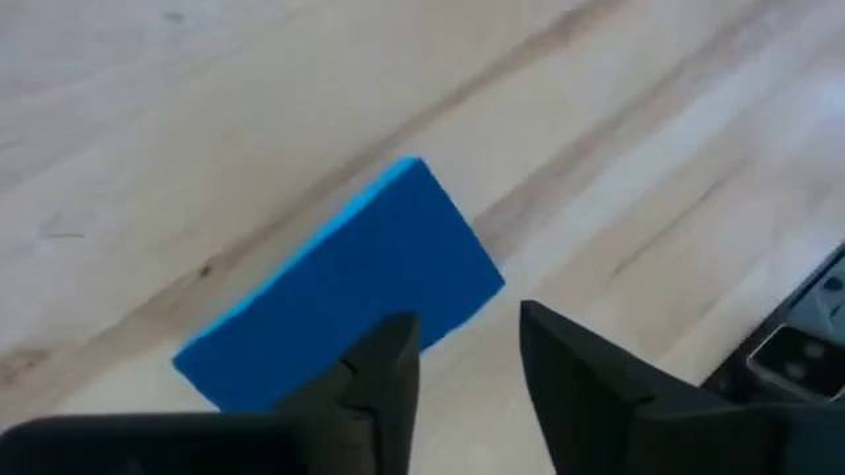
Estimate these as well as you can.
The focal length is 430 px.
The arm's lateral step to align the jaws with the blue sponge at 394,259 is 2.1 cm to the left.
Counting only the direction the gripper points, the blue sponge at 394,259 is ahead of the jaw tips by 3.3 cm.
